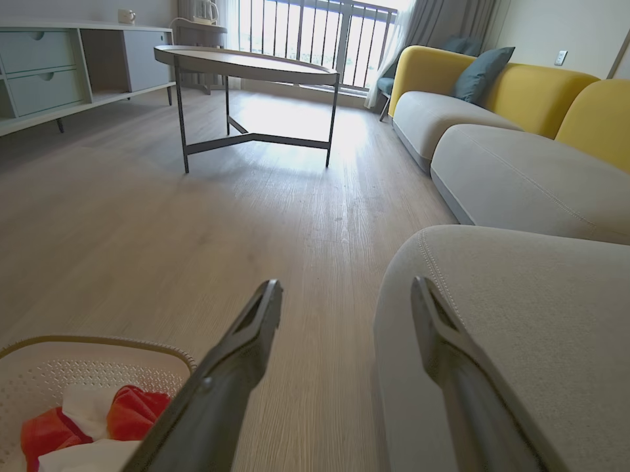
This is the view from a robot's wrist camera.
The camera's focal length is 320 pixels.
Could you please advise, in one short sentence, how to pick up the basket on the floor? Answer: Grip it gently by the rim and keep it level so the contents stay inside.
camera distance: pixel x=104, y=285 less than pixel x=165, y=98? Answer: Yes
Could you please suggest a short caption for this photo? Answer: Living room with a yellow and grey sofa
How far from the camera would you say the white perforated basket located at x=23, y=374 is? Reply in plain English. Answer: Somewhere near 0.48 m.
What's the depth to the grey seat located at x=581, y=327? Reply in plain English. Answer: Depth: 0.31 m.
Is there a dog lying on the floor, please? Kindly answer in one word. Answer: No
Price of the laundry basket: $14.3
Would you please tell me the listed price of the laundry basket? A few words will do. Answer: $14.3
